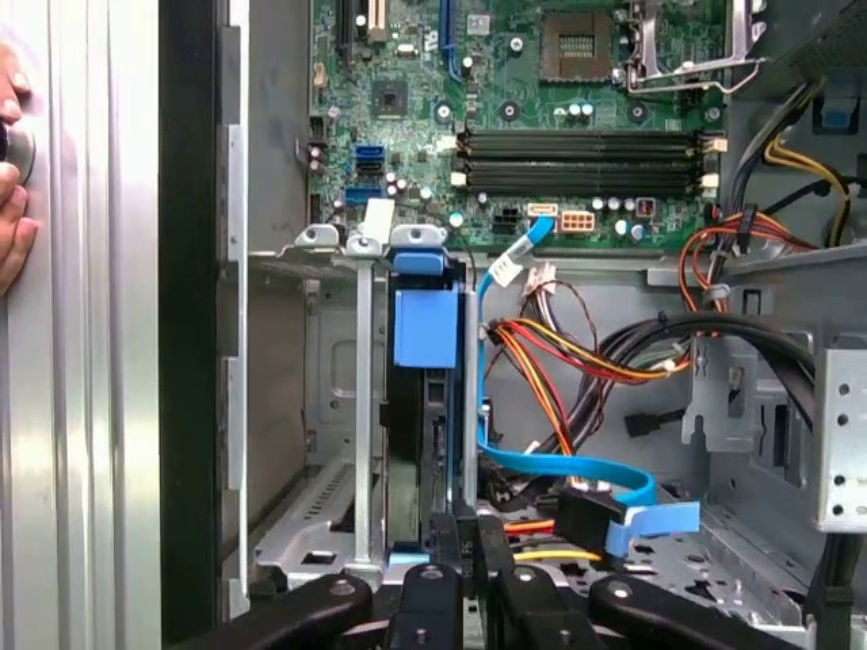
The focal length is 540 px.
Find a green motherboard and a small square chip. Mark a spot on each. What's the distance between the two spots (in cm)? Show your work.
Green motherboard: at (462, 80), depth: about 31.7 cm
Small square chip: at (389, 94), depth: about 31.8 cm
Difference in the image plane: about 4.4 cm
Depth difference = 31.8 - 31.7 = 0.1 cm
Distance = sqrt(difference in the image plane^2 + depth difference^2) = sqrt(4.4^2 + 0.1^2) = 4.4 cm
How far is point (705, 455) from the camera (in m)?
0.334
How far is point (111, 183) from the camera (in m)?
0.351
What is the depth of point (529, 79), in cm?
31.6
